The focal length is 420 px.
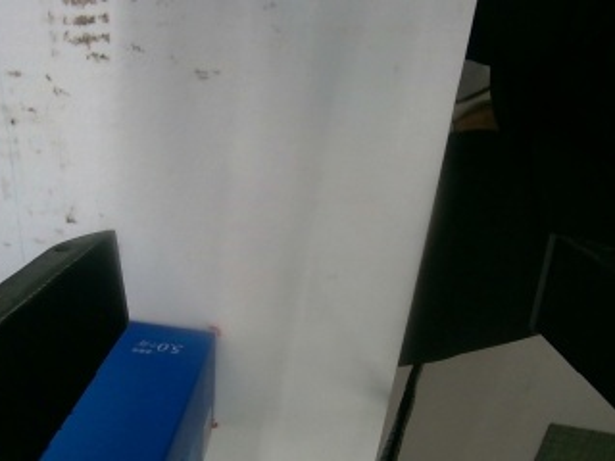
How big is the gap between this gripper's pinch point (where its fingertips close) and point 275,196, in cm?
18.2

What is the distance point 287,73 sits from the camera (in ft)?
0.872

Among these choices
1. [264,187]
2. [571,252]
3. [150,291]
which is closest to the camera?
[571,252]

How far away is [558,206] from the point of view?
391 millimetres

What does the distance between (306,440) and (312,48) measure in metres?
0.312

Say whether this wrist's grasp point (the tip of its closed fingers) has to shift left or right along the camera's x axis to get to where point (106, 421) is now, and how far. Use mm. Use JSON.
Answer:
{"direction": "left", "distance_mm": 117}

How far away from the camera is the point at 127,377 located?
0.264m

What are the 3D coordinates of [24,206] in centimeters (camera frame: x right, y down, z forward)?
(-20.8, -1.8, 29.5)

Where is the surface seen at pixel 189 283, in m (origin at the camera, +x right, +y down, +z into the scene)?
(-0.090, 0.040, 0.313)

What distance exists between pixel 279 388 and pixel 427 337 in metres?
0.164

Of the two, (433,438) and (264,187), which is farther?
(433,438)

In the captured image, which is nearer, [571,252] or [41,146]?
[571,252]

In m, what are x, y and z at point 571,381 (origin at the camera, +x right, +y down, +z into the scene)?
(0.681, 0.390, 1.105)

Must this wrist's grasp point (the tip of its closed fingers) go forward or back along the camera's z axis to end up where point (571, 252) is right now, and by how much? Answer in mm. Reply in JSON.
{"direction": "back", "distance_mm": 28}

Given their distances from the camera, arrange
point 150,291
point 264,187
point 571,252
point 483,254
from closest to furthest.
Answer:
point 571,252, point 264,187, point 150,291, point 483,254

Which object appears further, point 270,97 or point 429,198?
point 429,198

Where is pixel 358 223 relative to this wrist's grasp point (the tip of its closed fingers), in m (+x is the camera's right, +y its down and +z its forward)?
(0.032, -0.012, 0.183)

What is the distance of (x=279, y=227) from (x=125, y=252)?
11.7 cm

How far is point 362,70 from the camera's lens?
265 mm

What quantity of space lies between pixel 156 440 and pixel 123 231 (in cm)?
14.8

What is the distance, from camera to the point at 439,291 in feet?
1.325

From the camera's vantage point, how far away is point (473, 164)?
41.8 cm

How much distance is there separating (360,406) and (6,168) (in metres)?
0.326

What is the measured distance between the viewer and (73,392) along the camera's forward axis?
7.7 centimetres

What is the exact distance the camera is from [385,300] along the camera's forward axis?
12.42 inches

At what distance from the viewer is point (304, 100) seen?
271 millimetres

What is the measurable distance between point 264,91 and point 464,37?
12.7 centimetres
